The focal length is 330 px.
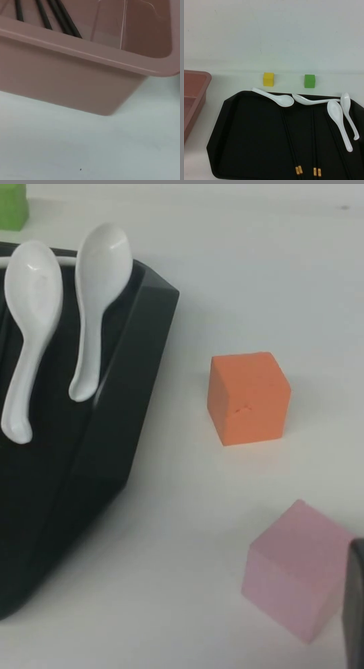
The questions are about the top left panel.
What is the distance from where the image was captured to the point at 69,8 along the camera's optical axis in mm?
395

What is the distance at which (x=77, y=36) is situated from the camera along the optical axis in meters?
0.356

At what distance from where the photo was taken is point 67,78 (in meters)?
0.246

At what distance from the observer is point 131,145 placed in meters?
0.275

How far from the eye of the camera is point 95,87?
0.250m

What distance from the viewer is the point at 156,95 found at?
327 mm

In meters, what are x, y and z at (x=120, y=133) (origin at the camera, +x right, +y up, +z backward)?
(0.026, -0.037, -0.281)

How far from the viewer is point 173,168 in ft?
0.881

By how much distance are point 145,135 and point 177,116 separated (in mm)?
45

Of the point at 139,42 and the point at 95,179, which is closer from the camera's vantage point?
the point at 95,179

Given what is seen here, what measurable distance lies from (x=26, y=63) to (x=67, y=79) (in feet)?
0.105

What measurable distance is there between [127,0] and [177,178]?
0.258 metres

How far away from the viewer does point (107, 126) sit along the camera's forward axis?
0.283 m

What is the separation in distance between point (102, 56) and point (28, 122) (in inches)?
3.71

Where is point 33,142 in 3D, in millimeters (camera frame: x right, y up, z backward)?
(-43, -40, -254)

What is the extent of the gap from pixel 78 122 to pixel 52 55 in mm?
76

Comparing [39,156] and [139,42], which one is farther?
[139,42]

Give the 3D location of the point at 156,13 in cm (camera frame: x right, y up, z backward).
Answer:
(6.0, 7.0, -30.5)

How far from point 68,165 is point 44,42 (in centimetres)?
9.6

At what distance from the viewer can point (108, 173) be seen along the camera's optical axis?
25.1 cm
